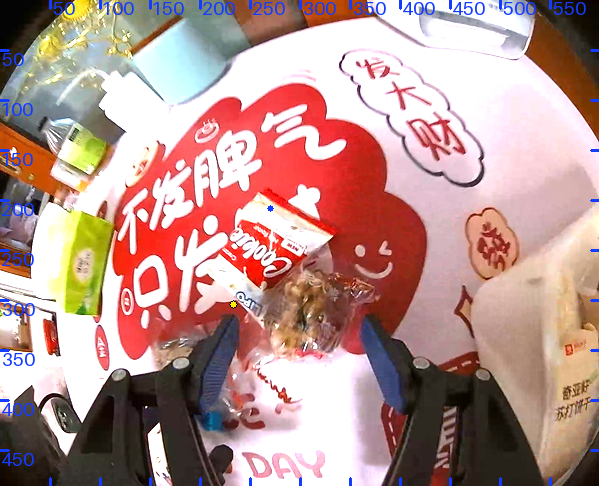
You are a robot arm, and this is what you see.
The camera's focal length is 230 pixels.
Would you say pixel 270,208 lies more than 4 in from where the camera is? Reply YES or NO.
YES

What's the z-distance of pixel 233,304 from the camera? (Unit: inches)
6.4 in

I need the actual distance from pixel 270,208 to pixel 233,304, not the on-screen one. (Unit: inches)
3.0 in

